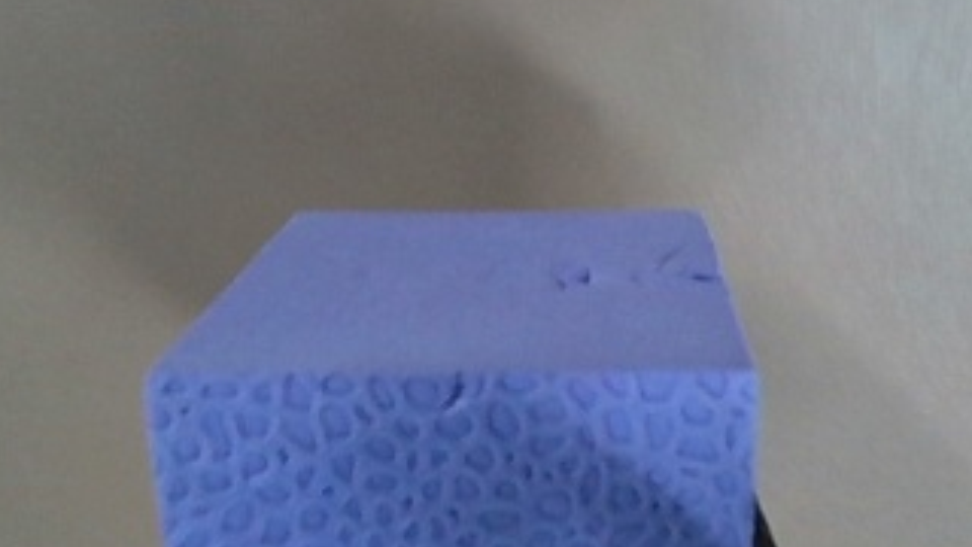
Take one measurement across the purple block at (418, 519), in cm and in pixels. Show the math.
Actual size ≈ 5.9 cm
Opposite edges: (162, 519), (751, 519)
Size in pixels = 751 − 162 = 589 px
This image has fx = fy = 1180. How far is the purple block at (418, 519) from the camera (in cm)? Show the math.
Depth = focal length × actual size ÷ size in pixels = 1180 × 5.9 ÷ 589 = 11.8 cm
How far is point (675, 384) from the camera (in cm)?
11.4
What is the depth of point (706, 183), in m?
0.230
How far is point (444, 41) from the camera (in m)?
0.229
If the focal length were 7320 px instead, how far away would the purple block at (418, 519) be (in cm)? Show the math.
Depth = focal length × actual size ÷ size in pixels = 7320 × 5.9 ÷ 589 = 73.3 cm
